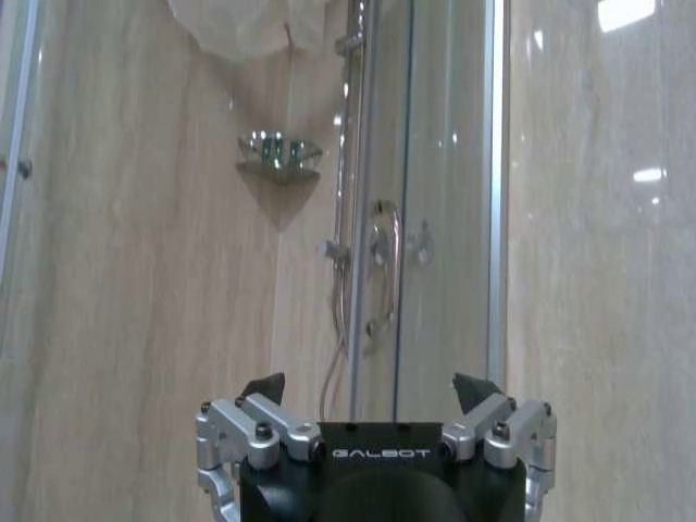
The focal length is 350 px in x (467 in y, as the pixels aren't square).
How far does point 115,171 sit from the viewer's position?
100.2 centimetres

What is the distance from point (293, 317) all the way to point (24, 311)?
0.722 metres

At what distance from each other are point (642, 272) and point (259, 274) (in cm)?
111.4

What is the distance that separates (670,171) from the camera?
644mm

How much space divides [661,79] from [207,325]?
1254 millimetres

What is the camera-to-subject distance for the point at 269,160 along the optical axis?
129.8 centimetres

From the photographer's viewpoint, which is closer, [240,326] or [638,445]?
[638,445]

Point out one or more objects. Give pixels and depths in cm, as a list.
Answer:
- corner shelf [280, 156]: 130.6 cm
- shower door handle [383, 262]: 54.4 cm

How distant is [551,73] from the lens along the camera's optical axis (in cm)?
78.9

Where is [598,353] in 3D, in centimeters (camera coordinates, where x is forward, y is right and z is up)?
(67.8, 46.6, -12.4)

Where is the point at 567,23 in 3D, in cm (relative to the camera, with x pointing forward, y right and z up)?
(78.1, 46.7, 40.1)

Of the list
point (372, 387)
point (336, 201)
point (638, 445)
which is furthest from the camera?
point (336, 201)

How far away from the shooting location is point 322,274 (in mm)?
1220

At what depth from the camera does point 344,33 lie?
4.162ft

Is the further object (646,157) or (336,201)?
(336,201)

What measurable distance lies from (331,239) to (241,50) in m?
0.632

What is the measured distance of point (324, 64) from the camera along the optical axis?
1.344 metres

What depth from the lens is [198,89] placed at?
1185 mm
